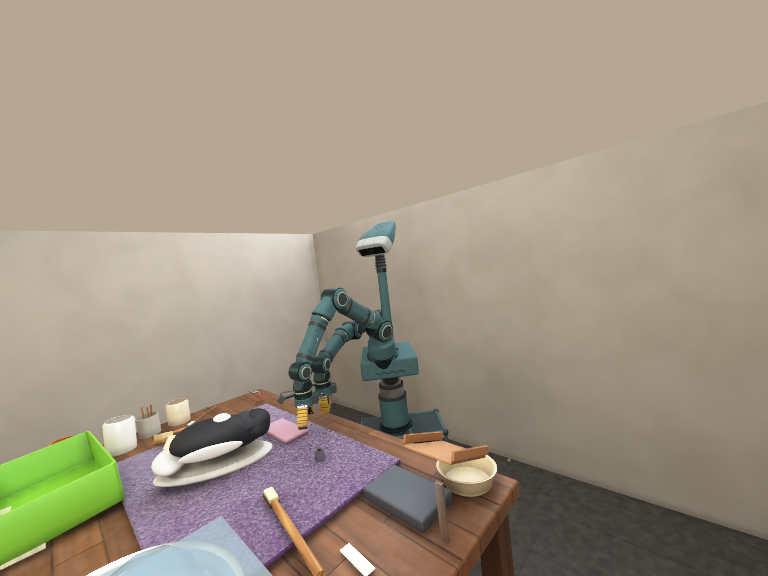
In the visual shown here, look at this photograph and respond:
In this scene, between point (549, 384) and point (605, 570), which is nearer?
point (605, 570)

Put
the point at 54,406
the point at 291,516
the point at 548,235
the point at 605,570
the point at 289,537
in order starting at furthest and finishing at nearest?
the point at 54,406, the point at 548,235, the point at 605,570, the point at 291,516, the point at 289,537

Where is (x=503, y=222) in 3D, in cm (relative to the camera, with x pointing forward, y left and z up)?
(208.4, -77.7, 42.6)

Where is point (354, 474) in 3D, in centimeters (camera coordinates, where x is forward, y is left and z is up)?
(102.2, 9.4, -59.5)

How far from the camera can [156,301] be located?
8.059 feet

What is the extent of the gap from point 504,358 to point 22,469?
2369 mm

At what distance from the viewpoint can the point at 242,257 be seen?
2.951m

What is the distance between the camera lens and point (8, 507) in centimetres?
107.3

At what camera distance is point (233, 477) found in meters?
1.081

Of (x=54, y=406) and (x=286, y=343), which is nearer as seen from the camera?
(x=54, y=406)

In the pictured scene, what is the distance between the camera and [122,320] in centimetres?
230.3

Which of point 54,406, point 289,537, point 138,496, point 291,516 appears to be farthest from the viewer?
point 54,406

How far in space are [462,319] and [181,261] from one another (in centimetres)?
227.5

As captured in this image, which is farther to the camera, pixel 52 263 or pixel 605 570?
pixel 52 263

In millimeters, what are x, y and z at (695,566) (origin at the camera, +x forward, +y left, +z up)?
(1360, -1322, -1182)

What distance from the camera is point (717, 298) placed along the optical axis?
146.1 cm

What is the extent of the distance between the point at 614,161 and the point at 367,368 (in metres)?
1.670

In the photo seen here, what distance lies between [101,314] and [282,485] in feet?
6.850

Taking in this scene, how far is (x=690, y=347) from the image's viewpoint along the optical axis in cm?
154.2

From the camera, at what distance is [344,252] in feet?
10.475

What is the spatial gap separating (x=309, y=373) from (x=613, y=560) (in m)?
1.593

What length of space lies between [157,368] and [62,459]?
1.295m

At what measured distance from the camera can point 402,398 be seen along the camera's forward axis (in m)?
1.806
